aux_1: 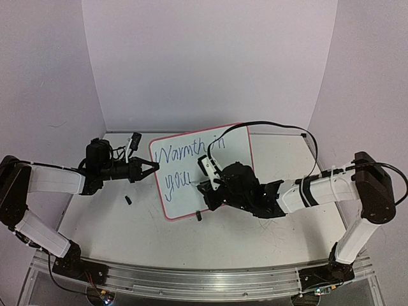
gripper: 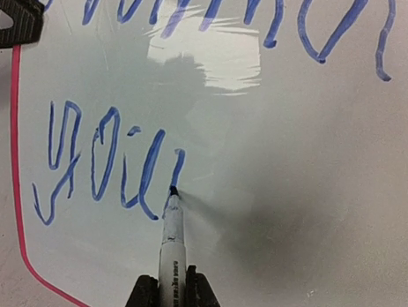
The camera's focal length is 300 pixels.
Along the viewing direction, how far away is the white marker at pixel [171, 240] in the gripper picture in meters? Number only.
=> 0.11
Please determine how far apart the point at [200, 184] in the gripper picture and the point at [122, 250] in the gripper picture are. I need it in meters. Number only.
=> 0.07
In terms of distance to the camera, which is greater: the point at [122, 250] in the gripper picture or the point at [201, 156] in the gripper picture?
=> point at [122, 250] in the gripper picture
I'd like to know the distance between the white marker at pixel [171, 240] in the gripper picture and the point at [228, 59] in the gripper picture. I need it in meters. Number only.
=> 0.07
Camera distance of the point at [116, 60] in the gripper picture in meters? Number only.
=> 0.13
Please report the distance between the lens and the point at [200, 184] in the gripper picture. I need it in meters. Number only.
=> 0.14
